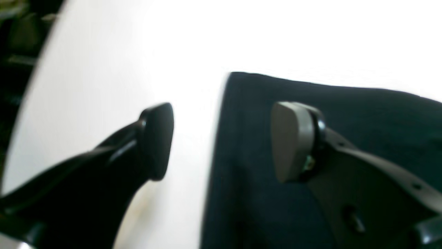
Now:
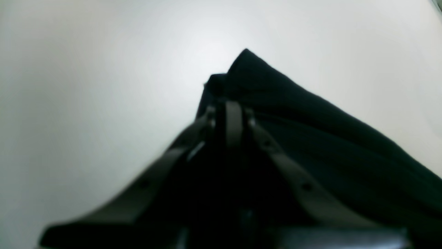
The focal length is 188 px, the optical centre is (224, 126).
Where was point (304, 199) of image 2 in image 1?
on the gripper
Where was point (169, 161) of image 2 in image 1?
on the gripper
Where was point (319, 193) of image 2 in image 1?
on the gripper
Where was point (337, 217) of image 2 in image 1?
on the gripper
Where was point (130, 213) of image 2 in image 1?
on the gripper
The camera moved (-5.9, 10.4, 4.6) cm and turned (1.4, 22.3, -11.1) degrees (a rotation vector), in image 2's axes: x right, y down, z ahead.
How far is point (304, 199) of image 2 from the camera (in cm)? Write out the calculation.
In image 1: it moves with the camera, so can't triangulate
Depth by eye ≈ 5.8 cm
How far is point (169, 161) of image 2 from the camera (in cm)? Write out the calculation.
In image 1: it moves with the camera, so can't triangulate
Depth by eye ≈ 7.5 cm
